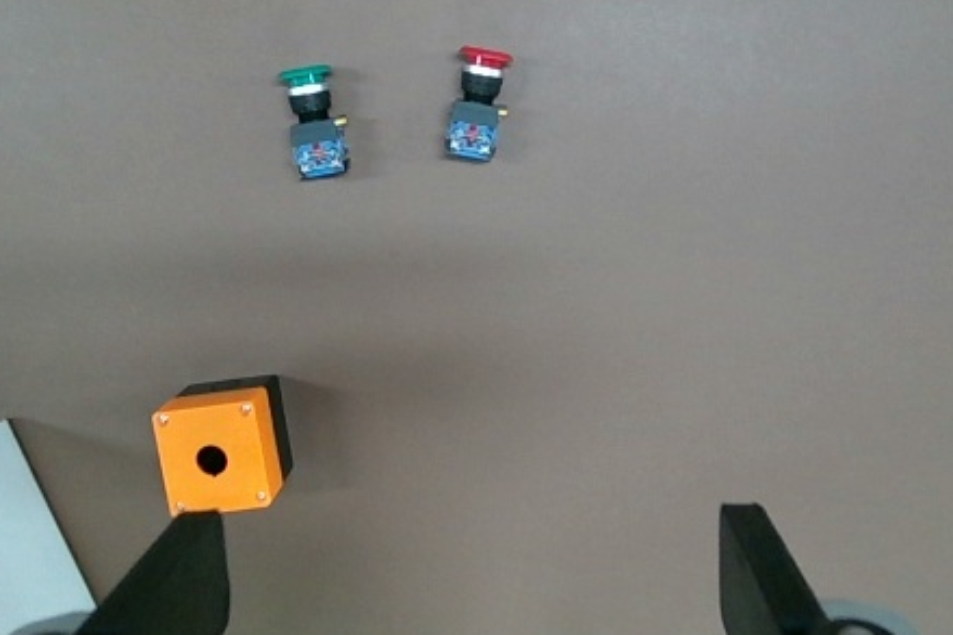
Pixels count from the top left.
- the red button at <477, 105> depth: 592 mm
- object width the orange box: 85 mm
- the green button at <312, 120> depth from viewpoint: 596 mm
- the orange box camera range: 577 mm
